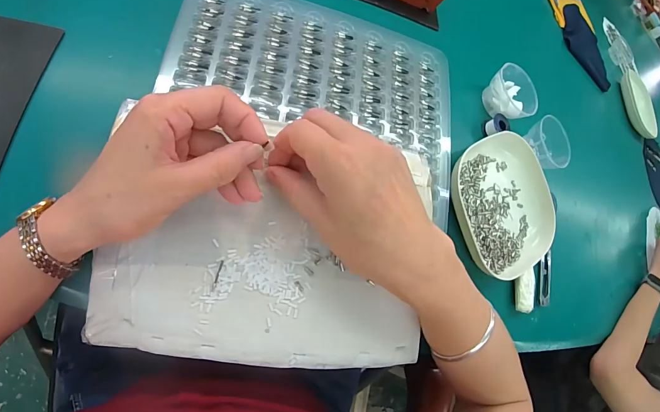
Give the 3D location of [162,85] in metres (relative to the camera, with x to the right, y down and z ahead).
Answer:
(-0.128, -0.096, 0.273)

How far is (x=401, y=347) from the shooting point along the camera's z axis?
298 mm

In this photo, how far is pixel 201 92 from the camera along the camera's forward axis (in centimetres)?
20.5

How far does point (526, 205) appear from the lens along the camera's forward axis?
418 mm

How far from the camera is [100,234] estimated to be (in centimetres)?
19.0

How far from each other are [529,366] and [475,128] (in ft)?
1.775

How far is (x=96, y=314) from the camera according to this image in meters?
0.221

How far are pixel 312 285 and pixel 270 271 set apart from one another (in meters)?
0.033

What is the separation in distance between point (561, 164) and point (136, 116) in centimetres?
47.5

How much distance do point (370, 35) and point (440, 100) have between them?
9.4 centimetres

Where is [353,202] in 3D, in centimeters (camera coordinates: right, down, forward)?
(1.4, -0.2, 22.2)

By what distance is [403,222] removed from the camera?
233 millimetres

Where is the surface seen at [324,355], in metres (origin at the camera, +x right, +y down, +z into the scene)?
(0.000, 0.110, 0.272)

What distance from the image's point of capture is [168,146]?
203mm

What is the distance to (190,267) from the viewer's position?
0.812 feet

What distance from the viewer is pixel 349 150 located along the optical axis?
0.219 m
